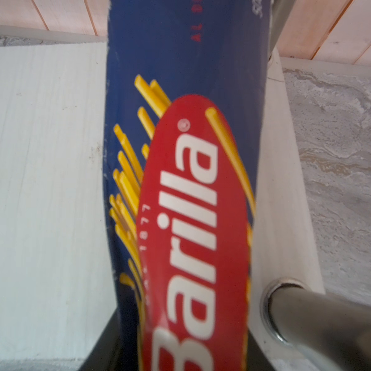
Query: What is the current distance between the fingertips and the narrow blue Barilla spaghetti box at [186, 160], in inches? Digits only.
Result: 2.6
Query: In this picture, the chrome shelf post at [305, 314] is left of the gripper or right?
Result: right
